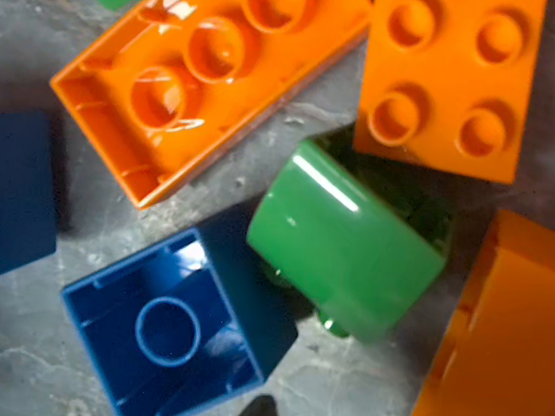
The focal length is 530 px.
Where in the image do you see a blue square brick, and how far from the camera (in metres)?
(177, 330), 0.127 metres

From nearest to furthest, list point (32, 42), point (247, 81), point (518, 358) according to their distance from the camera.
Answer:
1. point (518, 358)
2. point (247, 81)
3. point (32, 42)

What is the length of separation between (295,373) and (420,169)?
0.182ft

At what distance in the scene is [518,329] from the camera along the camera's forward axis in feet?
0.284

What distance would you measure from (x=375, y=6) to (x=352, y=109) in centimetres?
2.9

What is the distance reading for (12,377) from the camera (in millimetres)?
167

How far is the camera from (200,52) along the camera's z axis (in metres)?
0.121

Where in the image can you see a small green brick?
(354,240)

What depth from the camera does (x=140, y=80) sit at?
0.126 metres

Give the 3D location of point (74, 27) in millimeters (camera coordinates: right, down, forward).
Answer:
(-45, -41, 143)

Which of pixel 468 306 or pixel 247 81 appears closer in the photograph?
pixel 468 306

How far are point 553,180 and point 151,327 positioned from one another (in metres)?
0.088

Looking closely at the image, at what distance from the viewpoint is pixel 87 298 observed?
127 mm

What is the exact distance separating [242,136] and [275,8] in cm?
2.7

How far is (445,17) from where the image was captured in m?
0.091

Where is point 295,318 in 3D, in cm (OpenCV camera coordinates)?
(0.6, 2.4, 13.4)

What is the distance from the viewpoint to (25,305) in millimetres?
162

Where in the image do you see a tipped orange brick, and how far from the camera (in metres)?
(487,364), 0.090 metres

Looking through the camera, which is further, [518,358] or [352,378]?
[352,378]

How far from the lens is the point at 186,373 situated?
13.2cm
